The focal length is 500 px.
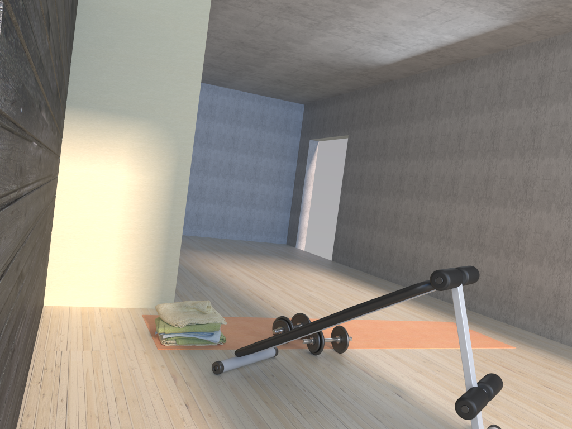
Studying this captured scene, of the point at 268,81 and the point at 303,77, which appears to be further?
the point at 268,81

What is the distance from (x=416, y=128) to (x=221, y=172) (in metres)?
4.00

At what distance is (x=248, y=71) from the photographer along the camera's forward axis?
761cm

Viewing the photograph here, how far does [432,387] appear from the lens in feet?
9.05

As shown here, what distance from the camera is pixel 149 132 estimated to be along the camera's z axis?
3540 millimetres

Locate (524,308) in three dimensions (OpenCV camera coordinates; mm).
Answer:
(2236, 878, 4650)

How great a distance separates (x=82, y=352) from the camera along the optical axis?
103 inches

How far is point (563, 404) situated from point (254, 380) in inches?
68.6

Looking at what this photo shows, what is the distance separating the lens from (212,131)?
29.7 ft

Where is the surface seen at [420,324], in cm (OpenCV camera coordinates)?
(116, 95, 427)

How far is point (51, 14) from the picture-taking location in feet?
4.02

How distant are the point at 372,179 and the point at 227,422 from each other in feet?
18.3

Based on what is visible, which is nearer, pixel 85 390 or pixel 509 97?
pixel 85 390

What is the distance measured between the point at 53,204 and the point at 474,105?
14.6ft

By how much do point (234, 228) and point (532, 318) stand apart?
5838 millimetres

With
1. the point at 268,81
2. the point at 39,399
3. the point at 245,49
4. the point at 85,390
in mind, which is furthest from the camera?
the point at 268,81

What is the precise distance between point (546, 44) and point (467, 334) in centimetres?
384

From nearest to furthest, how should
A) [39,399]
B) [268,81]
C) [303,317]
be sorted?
[39,399]
[303,317]
[268,81]

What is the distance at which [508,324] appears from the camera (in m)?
4.77

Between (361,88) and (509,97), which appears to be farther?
(361,88)

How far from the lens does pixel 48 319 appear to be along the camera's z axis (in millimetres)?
3085

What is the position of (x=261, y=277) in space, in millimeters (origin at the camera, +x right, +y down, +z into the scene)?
(-276, 713, 5620)

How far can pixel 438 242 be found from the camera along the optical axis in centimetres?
582
